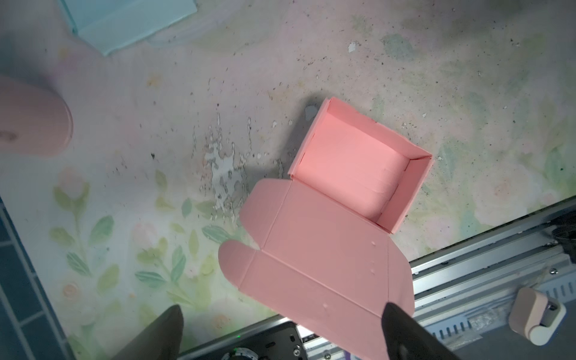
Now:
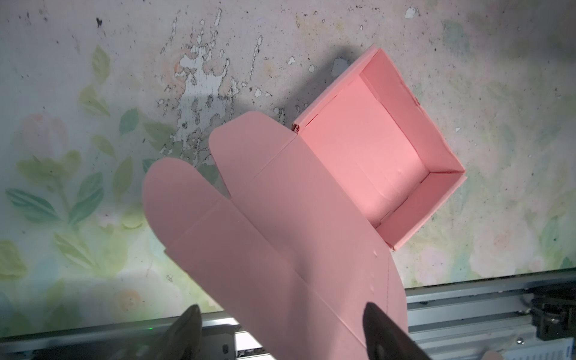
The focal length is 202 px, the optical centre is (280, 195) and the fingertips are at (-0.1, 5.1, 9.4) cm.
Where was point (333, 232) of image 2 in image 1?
[333, 239]
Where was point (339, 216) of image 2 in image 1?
[337, 225]
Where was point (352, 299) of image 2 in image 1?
[357, 283]
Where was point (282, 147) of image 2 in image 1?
[285, 195]
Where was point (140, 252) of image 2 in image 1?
[217, 287]
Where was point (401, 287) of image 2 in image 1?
[404, 261]
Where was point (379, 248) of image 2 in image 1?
[377, 238]
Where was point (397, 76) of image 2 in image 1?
[352, 109]
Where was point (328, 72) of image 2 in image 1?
[303, 120]
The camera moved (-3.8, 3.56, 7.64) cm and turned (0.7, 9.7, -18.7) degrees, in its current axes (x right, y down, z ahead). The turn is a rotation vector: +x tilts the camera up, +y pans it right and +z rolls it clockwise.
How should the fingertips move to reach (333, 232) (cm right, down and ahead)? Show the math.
In image 1: (333, 239)
Lens distortion: small
With the camera's turn undone = (333, 239) rotated by (-0.7, -9.7, 18.7) degrees = (282, 249)
Parallax in x = 282 − 333 = -51 px
Pixels from centre = 282 − 280 = 2 px
Depth = (focal length × move right − pixels from centre × move ahead) / parallax = (202 × (-3.8) − 2 × 7.64) / (-51) = (-767.6 − 15.28) / (-51) = -782.88 / (-51) = 15.4 cm
Right of the camera ≈ 4.0 cm
Down from the camera ≈ 2.6 cm
Offset = (right, down, depth) − fingertips = (4.0, 2.6, 15.4) − (-0.1, 5.1, 9.4) = (4.1, -2.5, 6.0) cm
Between the fingers? no
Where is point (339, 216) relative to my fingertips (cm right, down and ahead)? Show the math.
In image 1: (337, 225)
Lens distortion: small
With the camera's turn undone = (337, 225) rotated by (-0.7, -9.7, 18.7) degrees = (290, 237)
Parallax in x = 290 − 339 = -49 px
Pixels from centre = 290 − 280 = 10 px
Depth = (focal length × move right − pixels from centre × move ahead) / parallax = (202 × (-3.8) − 10 × 7.64) / (-49) = (-767.6 − 76.4) / (-49) = -844 / (-49) = 17.2 cm
Right of the camera ≈ 5.0 cm
Down from the camera ≈ 1.6 cm
Offset = (right, down, depth) − fingertips = (5.0, 1.6, 17.2) − (-0.1, 5.1, 9.4) = (5.1, -3.5, 7.8) cm
Between the fingers? no
